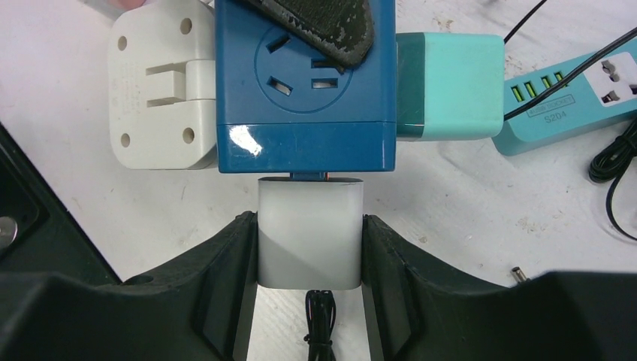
From where the picture was taken, point (86, 66) is about 33.2 cm away.
The camera sees point (333, 188) at a depth of 11.7 cm.
Looking through the camera, point (338, 136) is about 10.2 cm away.
The camera is separated from point (242, 317) by 10.9 cm.
In the real scene, point (333, 188) and point (338, 136) are separated by 2.3 cm, point to point.
Of point (156, 139) and point (128, 210), the one in front from the camera's view is point (156, 139).
Point (188, 45) lies at roughly 11.3 cm from the camera.
